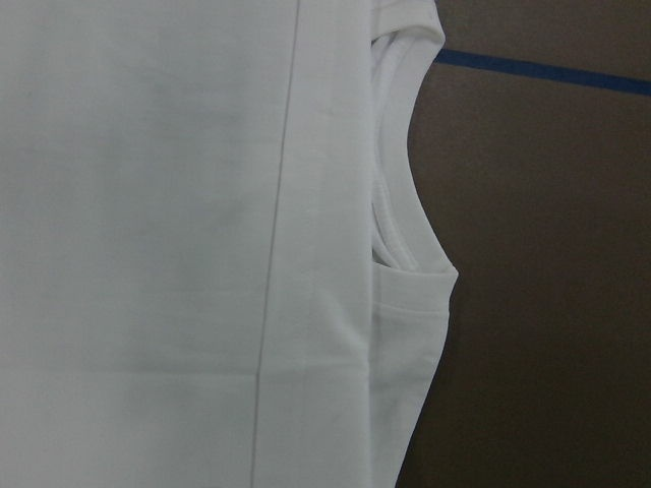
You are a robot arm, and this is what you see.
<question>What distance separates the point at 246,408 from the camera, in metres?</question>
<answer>0.24 m</answer>
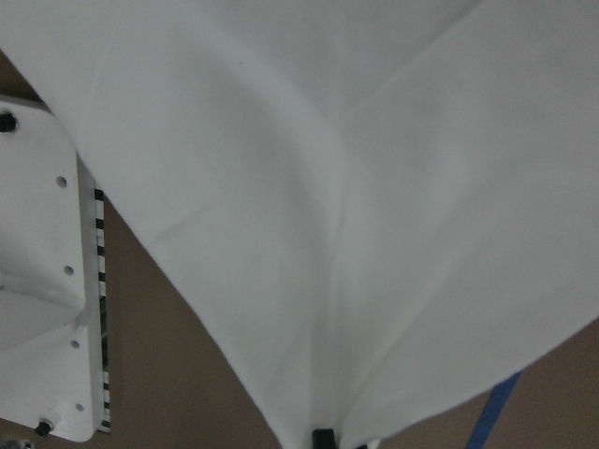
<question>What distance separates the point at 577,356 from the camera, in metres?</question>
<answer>0.24 m</answer>
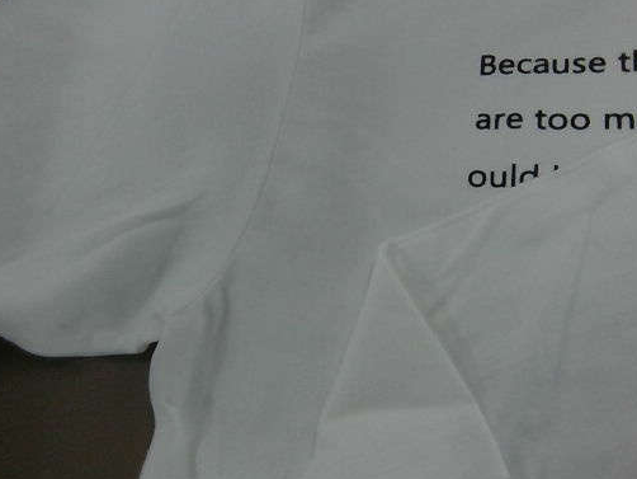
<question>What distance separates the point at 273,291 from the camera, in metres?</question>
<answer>0.23 m</answer>
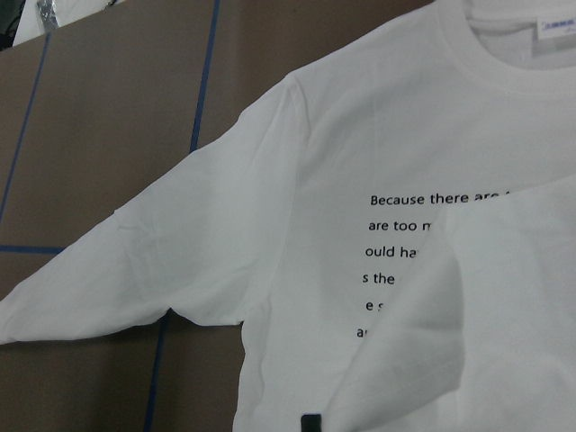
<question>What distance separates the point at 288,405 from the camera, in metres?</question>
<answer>0.36 m</answer>
